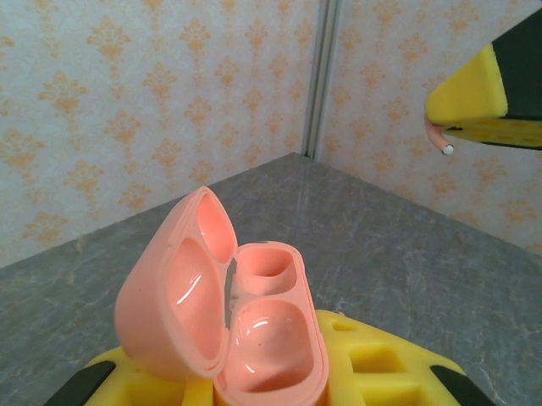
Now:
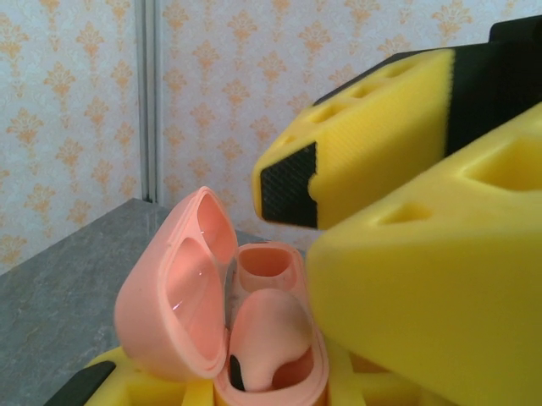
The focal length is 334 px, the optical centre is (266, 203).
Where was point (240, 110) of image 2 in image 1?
[414, 67]
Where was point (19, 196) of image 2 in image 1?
[214, 130]
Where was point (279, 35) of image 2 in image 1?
out of view
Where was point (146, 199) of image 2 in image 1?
[304, 154]
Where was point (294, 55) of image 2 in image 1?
[492, 0]
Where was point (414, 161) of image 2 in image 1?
out of view
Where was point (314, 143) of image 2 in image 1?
out of view
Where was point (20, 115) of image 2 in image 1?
[225, 61]
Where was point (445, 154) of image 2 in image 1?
out of view
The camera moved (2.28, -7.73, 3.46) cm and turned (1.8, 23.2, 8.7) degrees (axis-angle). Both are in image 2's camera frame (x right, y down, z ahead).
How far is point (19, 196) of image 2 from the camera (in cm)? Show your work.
Same point in image 1: (214, 130)
Lens distortion: small
With the camera's turn undone = (214, 130) rotated by (-1.8, -23.2, -8.7) degrees = (46, 151)
Shift in y = 151 - 196 = -45 px
Pixels from centre = 151 - 203 = -52 px
Depth = (focal length × move down - pixels from centre × move ahead) / shift = (334 × (-7.73) - (-52) × 3.46) / (-45) = (-2581.82 - (-179.92)) / (-45) = -2401.9 / (-45) = 53.4 cm
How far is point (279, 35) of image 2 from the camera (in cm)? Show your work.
Same point in image 1: out of view, so can't triangulate
Depth ≈ 61.2 cm
